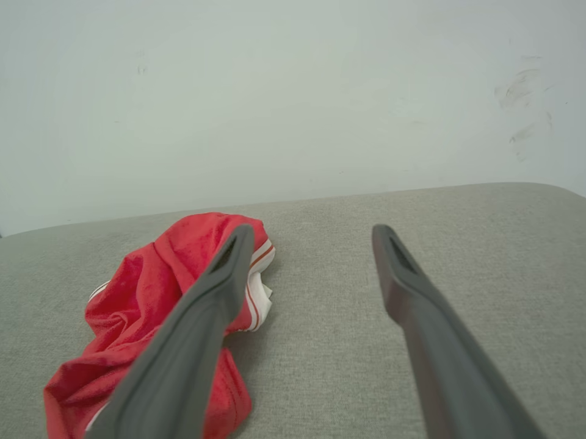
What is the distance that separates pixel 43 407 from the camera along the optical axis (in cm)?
23.3

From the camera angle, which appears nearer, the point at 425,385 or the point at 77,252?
the point at 425,385

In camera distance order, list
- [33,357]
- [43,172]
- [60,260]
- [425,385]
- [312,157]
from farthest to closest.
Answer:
1. [43,172]
2. [312,157]
3. [60,260]
4. [33,357]
5. [425,385]

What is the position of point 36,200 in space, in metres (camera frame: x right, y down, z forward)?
(-0.695, -0.052, 0.812)

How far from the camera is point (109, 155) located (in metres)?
0.716

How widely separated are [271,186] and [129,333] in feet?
1.618

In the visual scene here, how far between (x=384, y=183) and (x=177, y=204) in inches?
19.77

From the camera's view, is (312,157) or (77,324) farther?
(312,157)

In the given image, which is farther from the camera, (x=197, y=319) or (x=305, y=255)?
(x=305, y=255)

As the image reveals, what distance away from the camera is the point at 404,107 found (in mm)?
572

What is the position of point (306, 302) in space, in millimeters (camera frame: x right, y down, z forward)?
(13, 76, 274)

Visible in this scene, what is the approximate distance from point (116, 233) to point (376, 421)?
47.2 cm

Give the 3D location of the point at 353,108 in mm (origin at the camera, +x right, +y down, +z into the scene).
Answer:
(122, -223, 587)

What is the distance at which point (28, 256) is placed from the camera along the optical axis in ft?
1.575

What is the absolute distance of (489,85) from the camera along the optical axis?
53.0 cm

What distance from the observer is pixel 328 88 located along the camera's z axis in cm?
57.7

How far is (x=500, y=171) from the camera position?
0.598 m

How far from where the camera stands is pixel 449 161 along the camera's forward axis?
60.6 centimetres

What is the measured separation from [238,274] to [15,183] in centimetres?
101.7

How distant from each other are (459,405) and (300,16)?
0.625 m

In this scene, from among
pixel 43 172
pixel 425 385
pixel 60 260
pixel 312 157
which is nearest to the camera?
pixel 425 385

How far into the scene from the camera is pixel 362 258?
0.317 metres

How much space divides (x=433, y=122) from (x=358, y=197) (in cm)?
26.0
